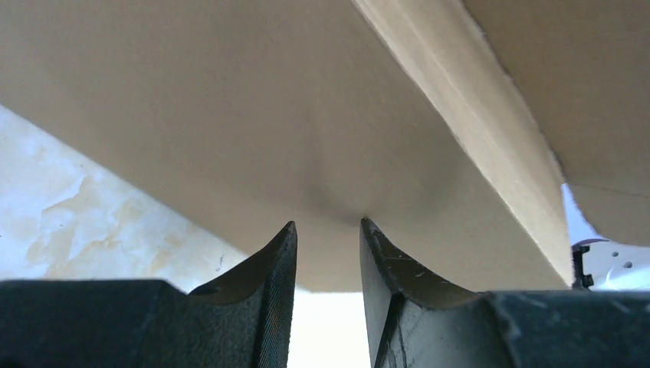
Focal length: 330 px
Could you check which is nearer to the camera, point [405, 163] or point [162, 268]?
point [405, 163]
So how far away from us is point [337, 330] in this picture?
0.289 m
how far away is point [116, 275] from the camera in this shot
0.185 m
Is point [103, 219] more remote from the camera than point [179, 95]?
yep
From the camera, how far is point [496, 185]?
0.121 m
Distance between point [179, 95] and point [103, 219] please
0.107 m
